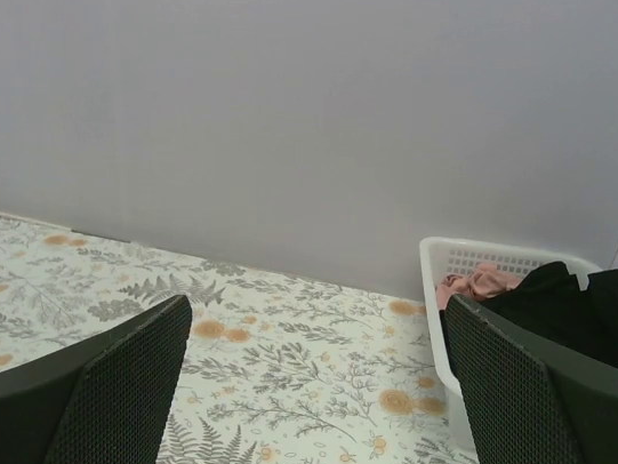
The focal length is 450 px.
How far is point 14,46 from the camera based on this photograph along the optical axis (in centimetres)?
76.3

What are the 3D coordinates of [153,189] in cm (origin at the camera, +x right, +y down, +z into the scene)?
(-27.3, -7.5, 79.9)

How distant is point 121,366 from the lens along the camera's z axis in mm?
99

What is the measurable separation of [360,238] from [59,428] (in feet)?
2.210

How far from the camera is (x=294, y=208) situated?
74.6 cm

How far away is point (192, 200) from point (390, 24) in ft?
1.392

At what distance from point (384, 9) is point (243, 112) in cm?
25.2

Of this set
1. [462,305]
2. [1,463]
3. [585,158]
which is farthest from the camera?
[585,158]

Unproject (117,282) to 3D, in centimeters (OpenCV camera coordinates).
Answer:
(-29.4, 7.8, 69.2)

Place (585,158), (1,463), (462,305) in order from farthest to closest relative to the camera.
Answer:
(585,158) → (462,305) → (1,463)

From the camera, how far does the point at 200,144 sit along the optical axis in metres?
0.744

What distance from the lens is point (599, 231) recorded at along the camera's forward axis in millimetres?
641

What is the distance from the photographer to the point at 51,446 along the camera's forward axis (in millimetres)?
74

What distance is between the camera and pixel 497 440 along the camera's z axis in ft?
0.340

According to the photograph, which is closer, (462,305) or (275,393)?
(462,305)

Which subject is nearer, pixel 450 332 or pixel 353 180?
pixel 450 332

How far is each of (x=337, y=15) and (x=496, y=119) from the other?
0.861ft

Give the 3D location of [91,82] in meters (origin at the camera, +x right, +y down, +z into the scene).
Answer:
(-0.358, -0.246, 0.753)

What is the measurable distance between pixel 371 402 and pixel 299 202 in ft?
1.146

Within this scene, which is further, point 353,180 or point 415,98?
point 353,180

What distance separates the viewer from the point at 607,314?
51.2cm

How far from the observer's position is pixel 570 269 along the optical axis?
2.111ft
